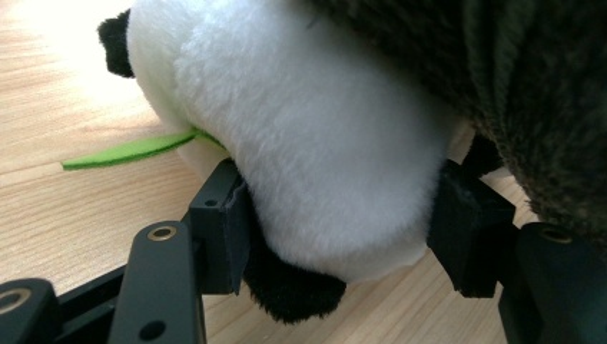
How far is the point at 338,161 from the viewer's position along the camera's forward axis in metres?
0.093

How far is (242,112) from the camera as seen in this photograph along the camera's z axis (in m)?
0.081

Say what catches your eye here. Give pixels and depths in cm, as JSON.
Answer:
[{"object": "plush panda", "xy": [315, 135], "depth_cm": 8.2}]

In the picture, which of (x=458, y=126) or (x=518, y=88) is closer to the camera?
(x=518, y=88)

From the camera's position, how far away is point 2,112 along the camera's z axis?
0.483ft

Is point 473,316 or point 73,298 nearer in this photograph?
point 73,298

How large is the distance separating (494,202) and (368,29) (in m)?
0.051

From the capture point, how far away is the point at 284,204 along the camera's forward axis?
0.083 m

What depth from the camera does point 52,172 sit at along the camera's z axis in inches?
5.42

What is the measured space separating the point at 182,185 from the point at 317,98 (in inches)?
3.69

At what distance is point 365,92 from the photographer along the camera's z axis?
0.088m

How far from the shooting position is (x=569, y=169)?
71 millimetres

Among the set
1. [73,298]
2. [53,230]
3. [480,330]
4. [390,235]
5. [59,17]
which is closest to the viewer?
[73,298]

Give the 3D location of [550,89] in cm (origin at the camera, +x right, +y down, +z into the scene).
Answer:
(5.1, -1.7, 6.4)

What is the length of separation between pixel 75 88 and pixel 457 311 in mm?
232

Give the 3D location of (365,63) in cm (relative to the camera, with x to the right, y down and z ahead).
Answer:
(1.6, -2.8, 8.0)

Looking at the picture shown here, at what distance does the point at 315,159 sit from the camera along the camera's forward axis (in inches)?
3.23

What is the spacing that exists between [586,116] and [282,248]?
7.5 cm
